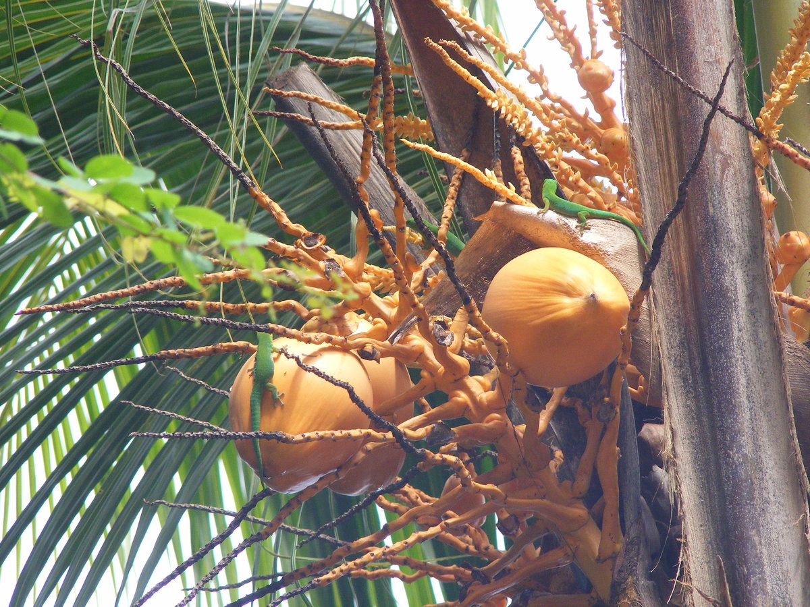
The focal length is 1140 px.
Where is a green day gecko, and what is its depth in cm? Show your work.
Position in the image: (260, 388)
Edges: (260, 477), (264, 332)
Apparent span = √((264 − 260)² + (477 − 332)²) = 145 px
True span ≈ 18.8 cm
Distance = focal length × true span / apparent span = 1140 × 18.8 / 145 = 147.8 cm
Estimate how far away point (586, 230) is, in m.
1.60
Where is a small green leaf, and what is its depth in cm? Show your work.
Position in the image: (199, 217)
Edges: (174, 212), (223, 222)
Apparent span = √((223 − 174)² + (222 − 212)²) = 50 px
True span ≈ 4.0 cm
Distance = focal length × true span / apparent span = 1140 × 4.0 / 50 = 91.2 cm
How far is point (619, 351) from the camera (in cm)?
150.4
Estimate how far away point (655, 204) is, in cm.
154.5
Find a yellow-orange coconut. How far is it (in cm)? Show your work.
Position in the image: (301, 414)
Edges: (266, 482), (337, 348)
Apparent span = √((337 − 266)² + (482 − 348)²) = 152 px
True span ≈ 19.9 cm
Distance = focal length × true span / apparent span = 1140 × 19.9 / 152 = 149.2 cm
